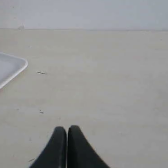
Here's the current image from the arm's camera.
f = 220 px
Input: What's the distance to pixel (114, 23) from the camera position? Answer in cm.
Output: Approx. 67.1 cm.
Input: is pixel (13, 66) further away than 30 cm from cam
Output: Yes.
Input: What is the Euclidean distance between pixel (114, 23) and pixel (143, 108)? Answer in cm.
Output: Approx. 35.4 cm.
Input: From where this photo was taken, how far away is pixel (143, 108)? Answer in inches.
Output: Approx. 15.6 in.
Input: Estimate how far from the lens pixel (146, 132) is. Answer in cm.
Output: Approx. 35.2 cm.
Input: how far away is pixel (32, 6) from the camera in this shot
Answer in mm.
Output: Approx. 643 mm.
